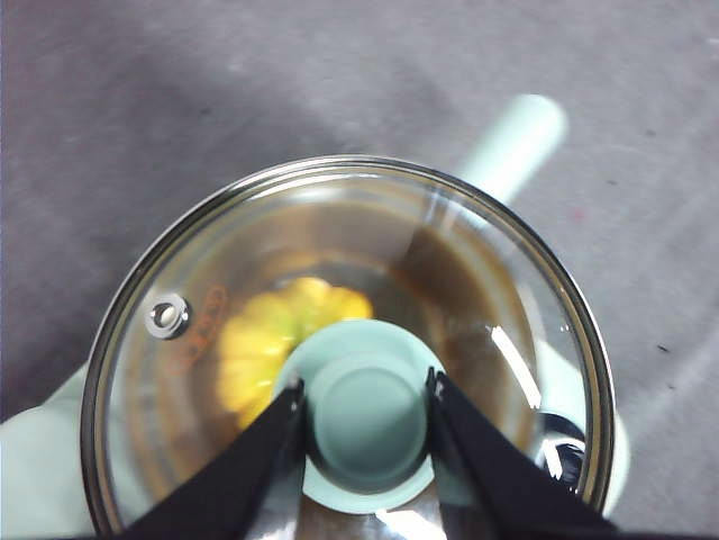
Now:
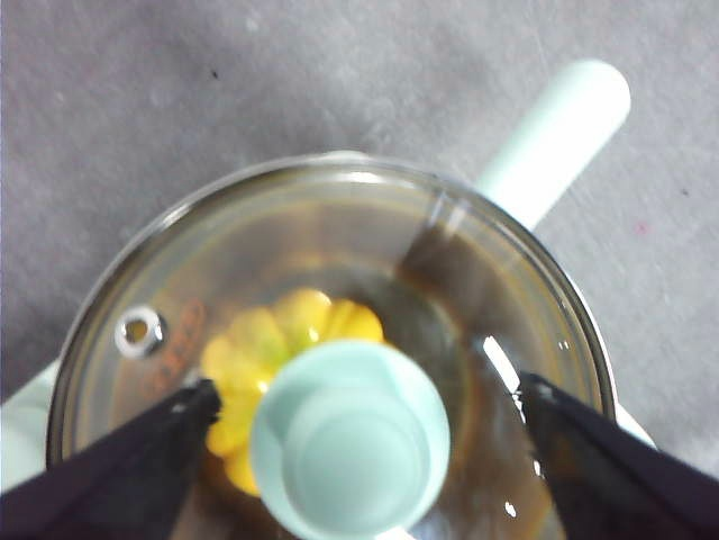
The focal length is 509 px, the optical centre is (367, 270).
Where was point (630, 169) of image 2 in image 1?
[565, 167]
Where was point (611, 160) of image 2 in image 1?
[548, 160]
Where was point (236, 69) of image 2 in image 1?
[223, 105]
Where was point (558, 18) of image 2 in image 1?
[493, 45]
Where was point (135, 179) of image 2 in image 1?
[141, 205]
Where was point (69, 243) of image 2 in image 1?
[87, 265]
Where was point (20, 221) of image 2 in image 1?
[43, 248]
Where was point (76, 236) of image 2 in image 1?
[93, 258]
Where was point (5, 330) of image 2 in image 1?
[35, 344]
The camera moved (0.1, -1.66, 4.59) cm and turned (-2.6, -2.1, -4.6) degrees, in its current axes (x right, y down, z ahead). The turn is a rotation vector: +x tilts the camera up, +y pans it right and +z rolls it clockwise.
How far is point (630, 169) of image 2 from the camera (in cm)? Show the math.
In image 1: (565, 167)
Lens distortion: small
Corrected for the turn = (565, 167) rotated by (2.6, 2.1, 4.6) degrees = (598, 158)
Disparity in x = 598 - 630 = -32 px
Pixels from centre = 598 - 367 = 231 px
Depth = (focal length · move right - pixels from centre · move ahead) / disparity = (509 · 0.1 - 231 · 4.59) / (-32) = (50.9 - 1060.29) / (-32) = -1009.39 / (-32) = 31.5 cm
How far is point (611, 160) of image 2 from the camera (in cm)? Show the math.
In image 1: (548, 160)
Lens distortion: small
Corrected for the turn = (548, 160) rotated by (2.6, 2.1, 4.6) degrees = (581, 150)
Disparity in x = 581 - 611 = -30 px
Pixels from centre = 581 - 367 = 214 px
Depth = (focal length · move right - pixels from centre · move ahead) / disparity = (509 · 0.1 - 214 · 4.59) / (-30) = (50.9 - 982.26) / (-30) = -931.36 / (-30) = 31.0 cm
